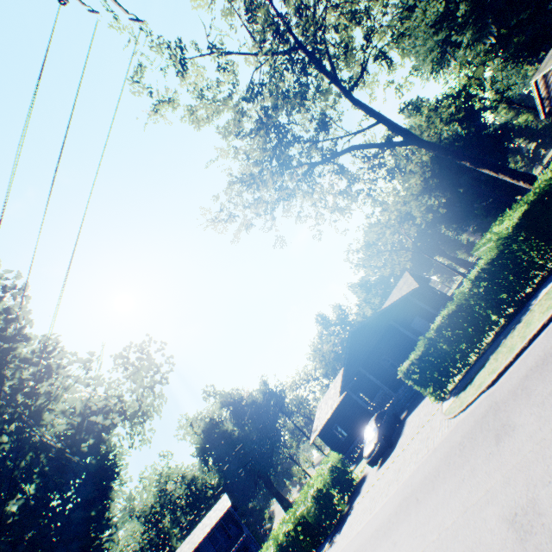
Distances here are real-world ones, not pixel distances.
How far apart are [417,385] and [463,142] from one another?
46.8 metres

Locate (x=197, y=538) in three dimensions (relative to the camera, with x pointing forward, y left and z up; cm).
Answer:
(3425, 979, -3259)

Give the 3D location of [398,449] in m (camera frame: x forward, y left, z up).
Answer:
(14.95, -6.66, -9.42)

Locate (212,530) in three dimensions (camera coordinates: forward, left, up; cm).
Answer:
(3431, 788, -3169)

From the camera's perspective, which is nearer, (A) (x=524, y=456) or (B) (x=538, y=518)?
(B) (x=538, y=518)

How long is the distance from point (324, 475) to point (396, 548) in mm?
12957

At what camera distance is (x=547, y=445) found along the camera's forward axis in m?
5.02

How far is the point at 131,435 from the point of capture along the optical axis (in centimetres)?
1627

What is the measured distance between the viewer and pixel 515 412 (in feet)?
22.1

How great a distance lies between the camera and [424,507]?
777 cm

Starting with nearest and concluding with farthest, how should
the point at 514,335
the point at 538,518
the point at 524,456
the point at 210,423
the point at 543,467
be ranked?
the point at 538,518
the point at 543,467
the point at 524,456
the point at 514,335
the point at 210,423

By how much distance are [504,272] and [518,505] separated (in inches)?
430

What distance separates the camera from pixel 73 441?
1495cm

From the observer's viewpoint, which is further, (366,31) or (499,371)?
(366,31)

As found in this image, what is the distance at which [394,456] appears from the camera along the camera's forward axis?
1482cm

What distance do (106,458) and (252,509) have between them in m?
76.6

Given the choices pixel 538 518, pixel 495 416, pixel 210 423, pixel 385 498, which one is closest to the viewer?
pixel 538 518

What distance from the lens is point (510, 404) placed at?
7254 mm

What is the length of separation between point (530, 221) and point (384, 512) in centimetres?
1284

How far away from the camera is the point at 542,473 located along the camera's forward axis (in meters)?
4.71

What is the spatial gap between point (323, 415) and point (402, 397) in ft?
43.3

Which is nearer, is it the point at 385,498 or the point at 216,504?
the point at 385,498

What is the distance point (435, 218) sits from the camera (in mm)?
55219
